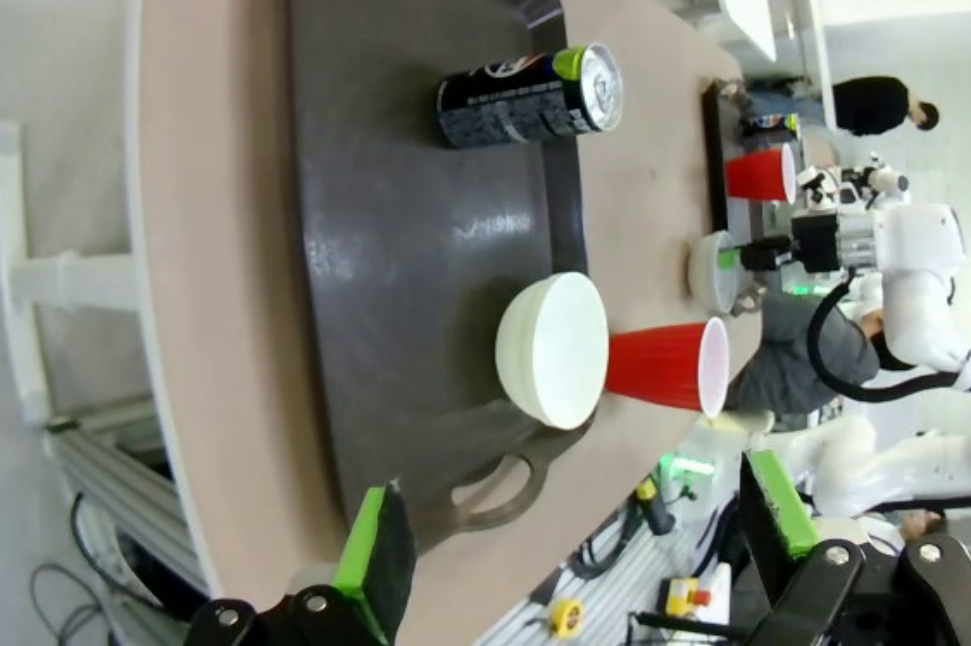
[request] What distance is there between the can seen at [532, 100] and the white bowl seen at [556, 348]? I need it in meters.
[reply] Approximately 0.170 meters
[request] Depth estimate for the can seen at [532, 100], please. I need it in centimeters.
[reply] Approximately 36.2 centimeters
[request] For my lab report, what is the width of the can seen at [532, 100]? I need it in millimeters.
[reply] Approximately 53 millimeters
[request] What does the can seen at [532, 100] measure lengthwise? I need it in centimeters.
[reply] Approximately 12.0 centimeters
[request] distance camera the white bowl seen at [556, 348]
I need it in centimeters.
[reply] Approximately 42.6 centimeters
